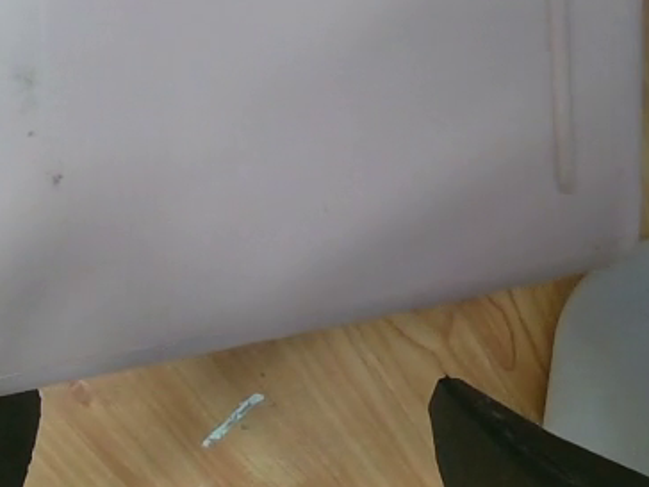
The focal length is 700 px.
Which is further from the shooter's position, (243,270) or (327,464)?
(327,464)

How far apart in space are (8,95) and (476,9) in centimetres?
7.2

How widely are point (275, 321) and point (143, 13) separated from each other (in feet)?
0.172

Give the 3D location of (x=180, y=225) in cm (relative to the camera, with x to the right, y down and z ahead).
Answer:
(-2.3, -0.3, 10.9)

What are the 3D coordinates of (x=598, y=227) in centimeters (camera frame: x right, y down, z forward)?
(4.5, -0.2, 12.1)

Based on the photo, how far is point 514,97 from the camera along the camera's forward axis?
0.116 m

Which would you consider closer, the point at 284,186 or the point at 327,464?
the point at 284,186

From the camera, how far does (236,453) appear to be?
0.712 ft

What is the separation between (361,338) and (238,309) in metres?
0.100

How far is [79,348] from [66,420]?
4.25 inches

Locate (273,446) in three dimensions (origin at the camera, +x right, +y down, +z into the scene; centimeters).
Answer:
(-1.6, 6.5, 21.8)

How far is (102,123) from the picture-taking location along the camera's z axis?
0.341 ft

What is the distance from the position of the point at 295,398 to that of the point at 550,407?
0.076 m

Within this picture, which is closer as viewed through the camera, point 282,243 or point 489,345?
point 282,243

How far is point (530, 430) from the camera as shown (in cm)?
11.1

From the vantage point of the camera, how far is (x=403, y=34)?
4.31 inches

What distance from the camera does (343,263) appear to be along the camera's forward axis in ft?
0.375

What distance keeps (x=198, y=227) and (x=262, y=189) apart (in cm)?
1.2

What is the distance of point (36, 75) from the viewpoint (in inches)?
3.98

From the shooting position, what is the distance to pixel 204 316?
114 millimetres

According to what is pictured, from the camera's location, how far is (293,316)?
0.117 metres
